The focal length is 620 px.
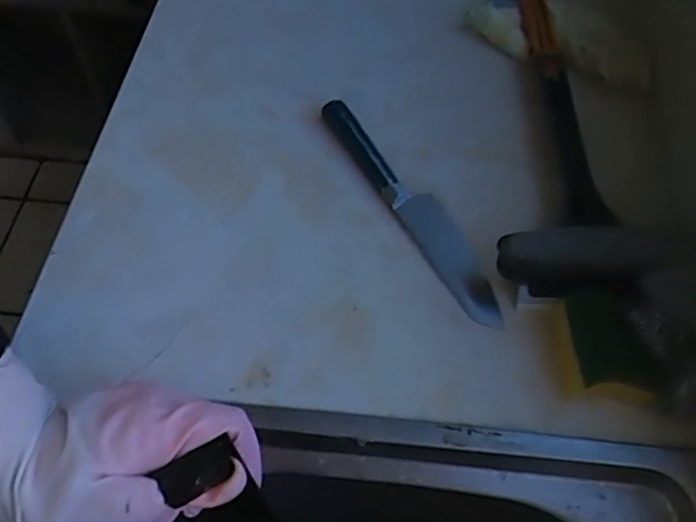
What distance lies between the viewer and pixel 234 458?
0.329 m

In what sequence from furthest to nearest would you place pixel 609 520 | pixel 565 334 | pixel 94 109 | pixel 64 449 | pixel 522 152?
pixel 94 109
pixel 522 152
pixel 565 334
pixel 609 520
pixel 64 449

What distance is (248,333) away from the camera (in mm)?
432

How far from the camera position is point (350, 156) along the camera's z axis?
1.716ft

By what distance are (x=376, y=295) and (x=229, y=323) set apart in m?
0.108

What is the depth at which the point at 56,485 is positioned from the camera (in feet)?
0.988

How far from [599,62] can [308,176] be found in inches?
12.01

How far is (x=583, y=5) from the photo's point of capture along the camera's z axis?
684 mm

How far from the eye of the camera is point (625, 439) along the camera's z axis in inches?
16.00

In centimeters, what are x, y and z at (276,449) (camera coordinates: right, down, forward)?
(-4.5, 11.9, 39.2)

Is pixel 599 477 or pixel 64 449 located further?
pixel 599 477

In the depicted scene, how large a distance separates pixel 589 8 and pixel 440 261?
39.3 centimetres

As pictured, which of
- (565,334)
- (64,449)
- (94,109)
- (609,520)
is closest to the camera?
(64,449)

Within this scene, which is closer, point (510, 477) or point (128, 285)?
point (510, 477)

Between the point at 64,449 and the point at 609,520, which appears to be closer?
the point at 64,449

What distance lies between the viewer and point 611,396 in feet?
1.322

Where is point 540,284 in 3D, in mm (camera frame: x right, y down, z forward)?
(138, 17, 447)

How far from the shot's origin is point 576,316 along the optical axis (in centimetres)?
43.4

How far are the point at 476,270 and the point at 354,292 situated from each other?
0.096m

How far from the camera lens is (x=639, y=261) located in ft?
1.401

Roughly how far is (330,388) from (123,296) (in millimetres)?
165

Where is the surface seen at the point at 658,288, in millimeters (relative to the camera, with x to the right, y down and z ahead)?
(210, 18, 420)

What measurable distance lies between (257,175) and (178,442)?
25.6cm
